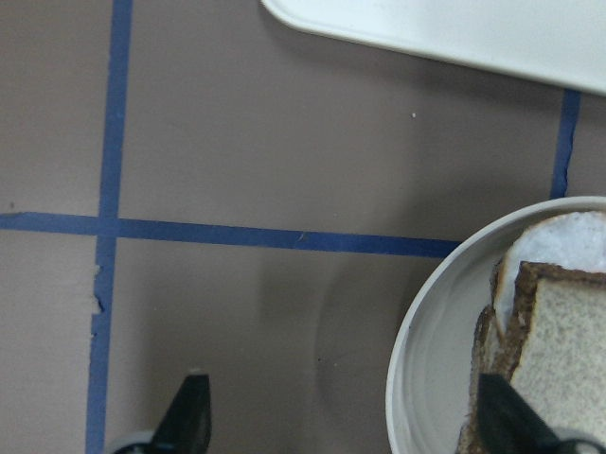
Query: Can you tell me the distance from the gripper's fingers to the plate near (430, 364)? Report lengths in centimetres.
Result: 9.6 cm
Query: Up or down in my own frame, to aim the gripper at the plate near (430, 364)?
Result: down
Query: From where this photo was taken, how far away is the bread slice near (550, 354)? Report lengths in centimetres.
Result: 20.3 cm
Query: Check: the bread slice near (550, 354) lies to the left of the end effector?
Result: no
